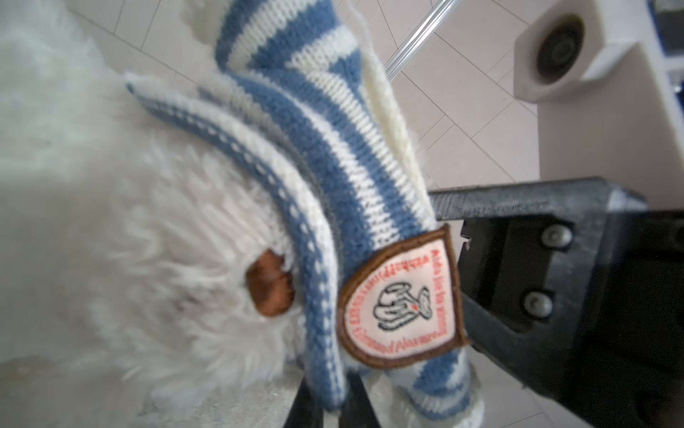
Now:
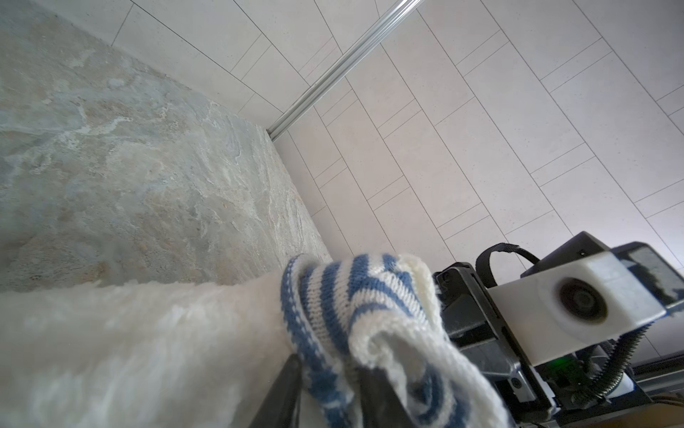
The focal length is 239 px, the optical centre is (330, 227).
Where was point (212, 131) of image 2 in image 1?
hidden
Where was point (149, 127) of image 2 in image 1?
hidden
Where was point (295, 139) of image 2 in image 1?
hidden
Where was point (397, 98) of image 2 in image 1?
[426, 118]
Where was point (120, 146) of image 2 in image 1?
hidden
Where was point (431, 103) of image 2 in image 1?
[464, 116]
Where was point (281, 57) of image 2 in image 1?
hidden
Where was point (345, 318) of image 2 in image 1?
moved
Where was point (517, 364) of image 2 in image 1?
moved
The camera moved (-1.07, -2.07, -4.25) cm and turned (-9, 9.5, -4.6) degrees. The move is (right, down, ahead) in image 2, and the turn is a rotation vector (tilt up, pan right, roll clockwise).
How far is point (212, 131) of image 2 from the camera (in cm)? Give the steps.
In image 1: hidden, so can't triangulate
Estimated depth ≈ 54.5 cm
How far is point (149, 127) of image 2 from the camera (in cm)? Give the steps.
In image 1: hidden, so can't triangulate
Estimated depth ≈ 39.8 cm
